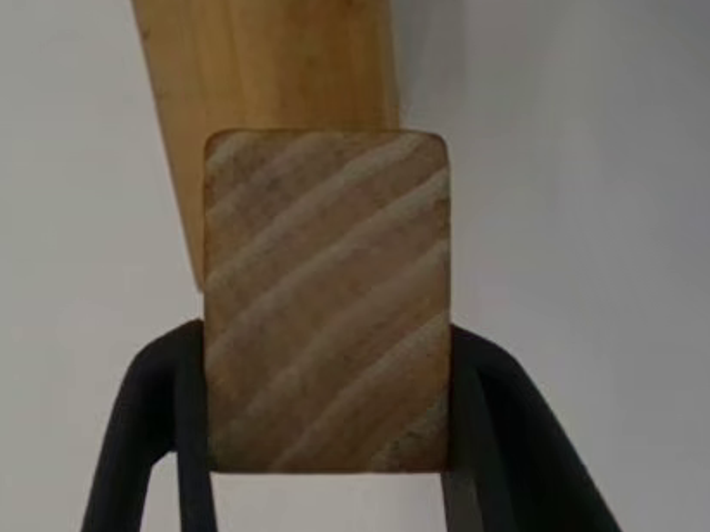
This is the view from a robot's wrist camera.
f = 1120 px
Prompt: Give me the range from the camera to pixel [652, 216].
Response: 19.1 centimeters

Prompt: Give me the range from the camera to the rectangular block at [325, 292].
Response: 11.0 centimeters

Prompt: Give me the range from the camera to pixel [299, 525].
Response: 25.0 centimeters

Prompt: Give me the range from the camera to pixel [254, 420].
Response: 11.1 centimeters

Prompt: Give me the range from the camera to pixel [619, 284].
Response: 19.9 centimeters

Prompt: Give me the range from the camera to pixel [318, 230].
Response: 11.0 centimeters

